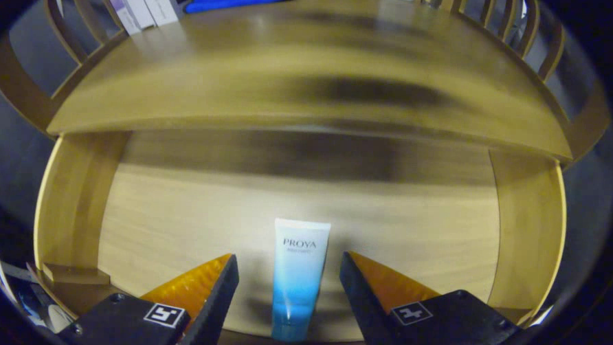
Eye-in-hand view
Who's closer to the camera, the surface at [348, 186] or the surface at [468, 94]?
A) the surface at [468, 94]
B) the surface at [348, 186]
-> A
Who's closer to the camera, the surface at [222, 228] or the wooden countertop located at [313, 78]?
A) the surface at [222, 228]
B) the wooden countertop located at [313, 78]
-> B
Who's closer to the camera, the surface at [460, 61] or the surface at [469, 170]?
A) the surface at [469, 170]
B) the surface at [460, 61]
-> B
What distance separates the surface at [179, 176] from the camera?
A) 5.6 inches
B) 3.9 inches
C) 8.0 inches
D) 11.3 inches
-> C
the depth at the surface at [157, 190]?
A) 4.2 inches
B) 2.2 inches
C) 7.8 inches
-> C
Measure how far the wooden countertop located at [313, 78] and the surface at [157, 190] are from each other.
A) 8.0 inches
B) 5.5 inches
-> A
